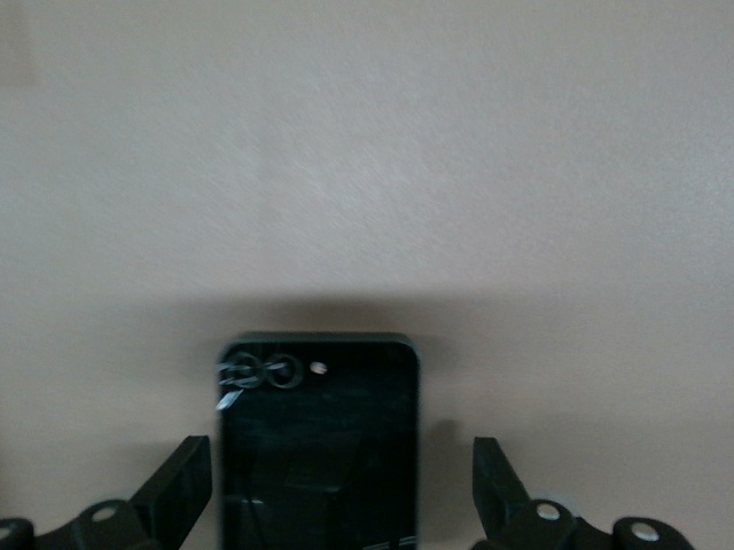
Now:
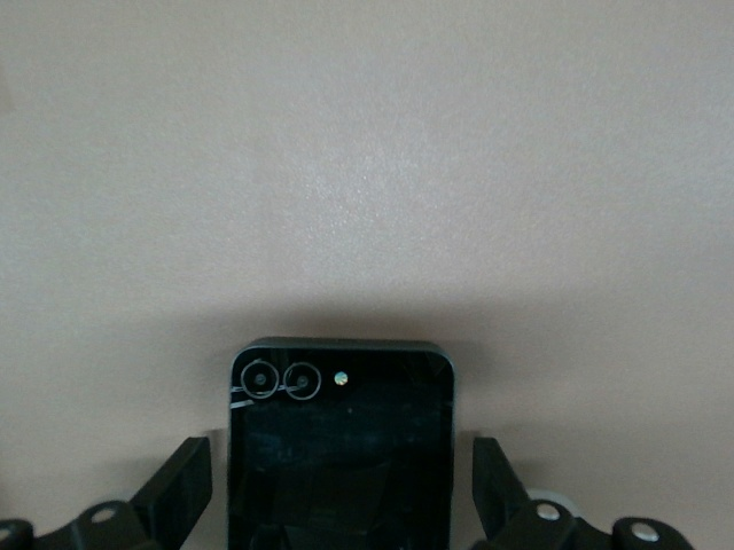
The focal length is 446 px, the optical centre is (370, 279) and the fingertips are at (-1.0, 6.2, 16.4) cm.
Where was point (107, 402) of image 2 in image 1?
[104, 379]
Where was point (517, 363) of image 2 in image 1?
[486, 357]
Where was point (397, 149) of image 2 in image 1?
[392, 164]
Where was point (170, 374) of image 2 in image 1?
[165, 354]
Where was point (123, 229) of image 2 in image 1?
[131, 209]
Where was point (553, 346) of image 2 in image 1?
[520, 344]
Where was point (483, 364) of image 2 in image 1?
[452, 357]
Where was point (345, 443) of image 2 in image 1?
[323, 425]
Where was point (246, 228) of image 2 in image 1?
[246, 220]
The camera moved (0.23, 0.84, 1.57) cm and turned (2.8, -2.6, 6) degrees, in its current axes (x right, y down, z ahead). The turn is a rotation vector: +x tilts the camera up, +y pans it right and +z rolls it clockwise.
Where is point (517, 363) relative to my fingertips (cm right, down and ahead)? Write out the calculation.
In image 1: (486, 357)
Lens distortion: small
Corrected for the turn = (486, 357) rotated by (-2.8, 2.6, -6) degrees = (518, 367)
Disparity in y = 367 − 363 = 4 px, too small to triangulate
Estimated depth ≈ 15.6 cm
Right of the camera = (x − centre x) × depth / focal length = (517 − 370) × 15.6 / 446 = 5.1 cm
Down from the camera = (y − centre y) × depth / focal length = (363 − 279) × 15.6 / 446 = 2.9 cm
Offset = (right, down, depth) − fingertips = (5.1, 2.9, 15.6) − (-1.0, 6.2, 16.4) = (6.1, -3.3, -0.8) cm
Would closing now pinch that exact spot? no
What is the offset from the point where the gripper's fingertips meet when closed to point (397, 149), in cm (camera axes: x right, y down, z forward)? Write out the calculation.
In image 1: (392, 164)
Lens distortion: small
Corrected for the turn = (392, 164) rotated by (-2.8, 2.6, -6) degrees = (401, 184)
Disparity in y = 184 − 149 = 35 px
Pixels from centre = 184 − 279 = -95 px
Depth = (focal length × move down − pixels from centre × move ahead) / disparity = (446 × 0.84 − (-95) × 1.57) / 35 = (374.64 − (-149.15)) / 35 = 523.79 / 35 = 15.0 cm
Right of the camera = (x − centre x) × depth / focal length = (397 − 370) × 15.0 / 446 = 0.9 cm
Down from the camera = (y − centre y) × depth / focal length = (149 − 279) × 15.0 / 446 = -4.4 cm
Offset = (right, down, depth) − fingertips = (0.9, -4.4, 15.0) − (-1.0, 6.2, 16.4) = (1.9, -10.6, -1.4) cm
Would closing now pinch that exact spot? no
